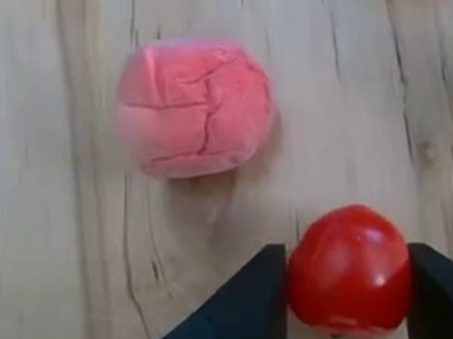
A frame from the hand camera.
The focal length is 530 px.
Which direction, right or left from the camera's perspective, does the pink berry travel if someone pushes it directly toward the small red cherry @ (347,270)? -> right
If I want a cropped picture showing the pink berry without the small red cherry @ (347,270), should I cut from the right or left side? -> right
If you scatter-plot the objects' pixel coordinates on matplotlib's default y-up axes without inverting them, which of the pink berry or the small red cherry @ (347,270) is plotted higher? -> the small red cherry
